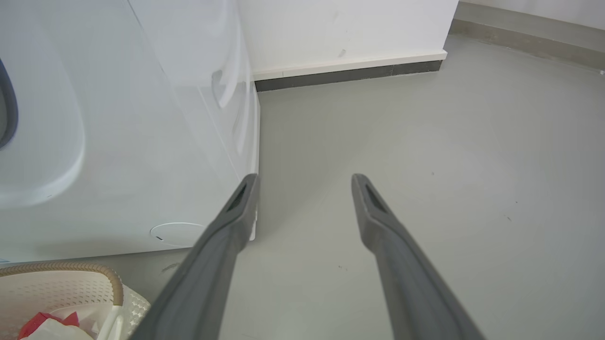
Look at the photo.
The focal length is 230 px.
Measured from the camera, pixel (479, 118) is 69.8 cm away.
The range from the camera to pixel (55, 27) is 15.6 cm.
Seen from the camera, of pixel (497, 68) and pixel (250, 140) the further one is pixel (497, 68).
Pixel (186, 55) and pixel (369, 29) sit about 69.4 cm from each other.
In camera coordinates, pixel (369, 29) has a depth of 74.7 cm.
Of pixel (256, 148) and pixel (186, 55), the camera is closer to pixel (186, 55).
